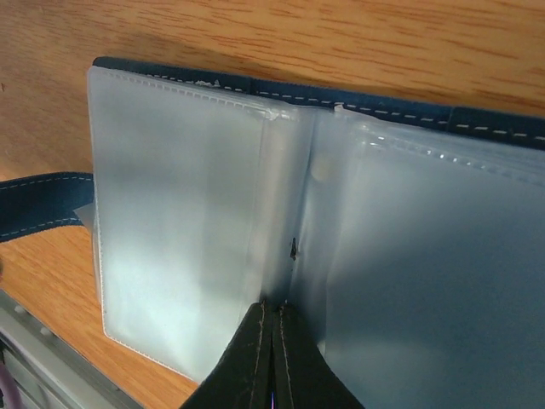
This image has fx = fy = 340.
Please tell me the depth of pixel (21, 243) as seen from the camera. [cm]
Its depth is about 17.1cm.
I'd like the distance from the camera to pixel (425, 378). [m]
It's roughly 0.074m from the lens.
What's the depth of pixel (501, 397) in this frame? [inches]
I'd estimate 2.7in.
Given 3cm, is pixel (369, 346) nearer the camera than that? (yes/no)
no
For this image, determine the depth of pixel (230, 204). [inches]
That's 3.3in.
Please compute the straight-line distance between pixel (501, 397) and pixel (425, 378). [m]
Best guess: 0.014m.
